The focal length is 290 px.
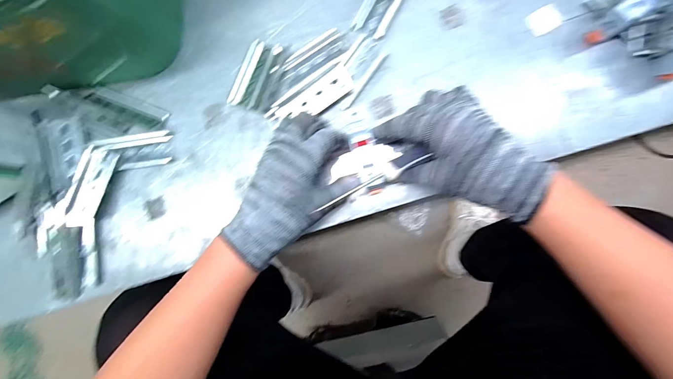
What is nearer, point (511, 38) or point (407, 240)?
point (511, 38)

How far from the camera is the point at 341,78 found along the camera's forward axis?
0.317 meters

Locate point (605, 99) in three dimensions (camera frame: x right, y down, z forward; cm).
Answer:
(27.4, -9.2, 29.8)

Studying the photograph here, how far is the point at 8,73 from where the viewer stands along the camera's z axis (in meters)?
0.364

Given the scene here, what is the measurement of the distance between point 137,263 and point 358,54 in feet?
1.145

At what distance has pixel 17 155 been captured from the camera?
1.017ft

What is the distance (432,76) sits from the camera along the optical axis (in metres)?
0.315

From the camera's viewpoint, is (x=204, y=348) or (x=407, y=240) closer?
(x=204, y=348)

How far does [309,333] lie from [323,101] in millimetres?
601

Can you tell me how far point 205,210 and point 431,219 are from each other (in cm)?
54.6

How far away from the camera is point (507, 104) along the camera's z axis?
1.003 ft

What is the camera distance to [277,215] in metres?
0.257

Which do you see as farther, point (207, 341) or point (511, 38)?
point (511, 38)

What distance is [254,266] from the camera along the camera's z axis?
10.30 inches

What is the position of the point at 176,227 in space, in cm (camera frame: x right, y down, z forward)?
(-18.5, 4.4, 33.8)

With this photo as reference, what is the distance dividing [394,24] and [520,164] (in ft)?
0.649

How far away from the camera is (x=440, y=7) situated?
0.314 meters

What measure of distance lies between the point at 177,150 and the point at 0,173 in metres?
0.179

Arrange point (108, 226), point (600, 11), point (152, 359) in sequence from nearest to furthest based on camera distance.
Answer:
point (152, 359)
point (600, 11)
point (108, 226)

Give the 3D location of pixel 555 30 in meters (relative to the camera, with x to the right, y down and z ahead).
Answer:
(0.224, -0.162, 0.298)

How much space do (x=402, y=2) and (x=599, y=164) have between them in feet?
2.285

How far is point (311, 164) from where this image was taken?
10.19 inches

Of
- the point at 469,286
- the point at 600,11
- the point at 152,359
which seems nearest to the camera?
the point at 152,359
